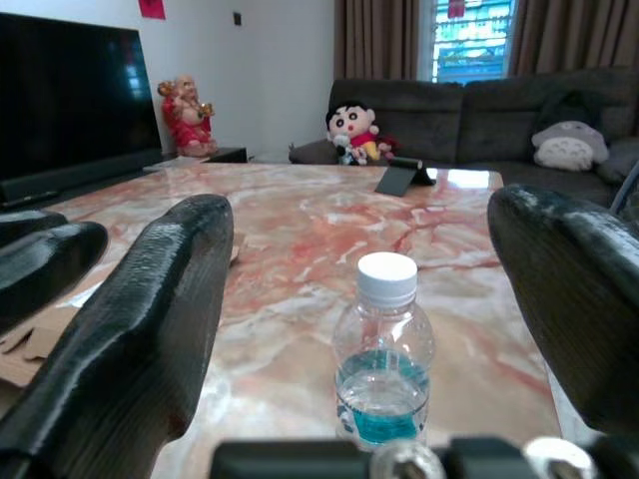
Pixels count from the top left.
Please verify whether the lens is less than 10 inches from the point at (60, 259). Write 1 for yes and 0 for no.

1

What's the z-distance of the point at (518, 206) from the camera? Tell me briefly.

Approximately 3.4 inches.

If I drew a straight line from the point at (298, 353) to the point at (619, 239), how long would it be? Tell me briefly.

Around 12.5 inches, point to point.

the depth at the point at (509, 202)? Tell me briefly.

It's about 3.6 inches away.

How long would a straight line from the point at (60, 259) to the point at (509, 202) be? Tell me briefly.

Just about 7.0 inches.

